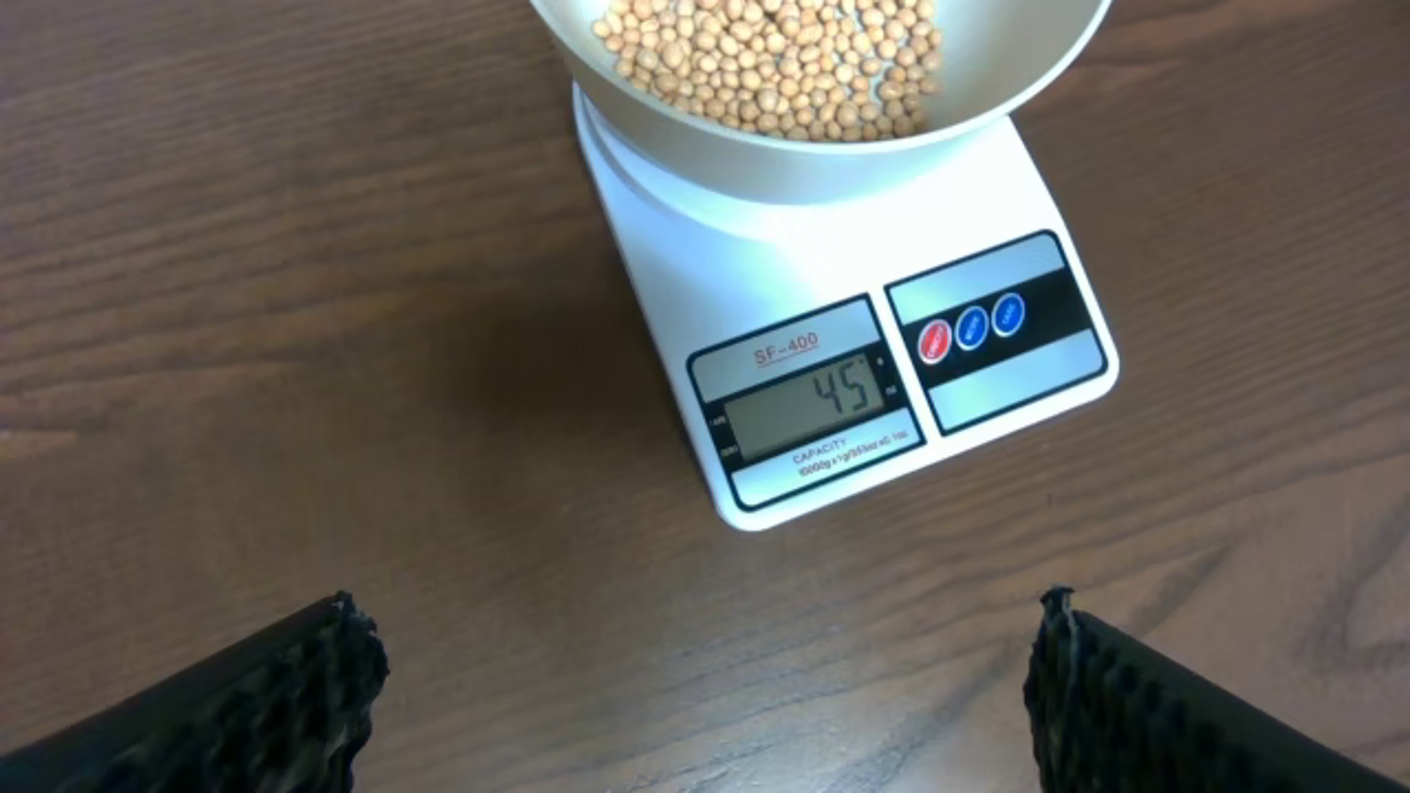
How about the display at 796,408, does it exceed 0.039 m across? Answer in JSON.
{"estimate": false}

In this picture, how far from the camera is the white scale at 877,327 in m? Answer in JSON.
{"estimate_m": 0.244}

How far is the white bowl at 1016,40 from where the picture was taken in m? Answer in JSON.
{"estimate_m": 0.214}

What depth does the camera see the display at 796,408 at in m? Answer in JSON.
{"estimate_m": 0.238}

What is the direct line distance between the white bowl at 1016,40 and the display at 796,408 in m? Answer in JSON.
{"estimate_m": 0.130}

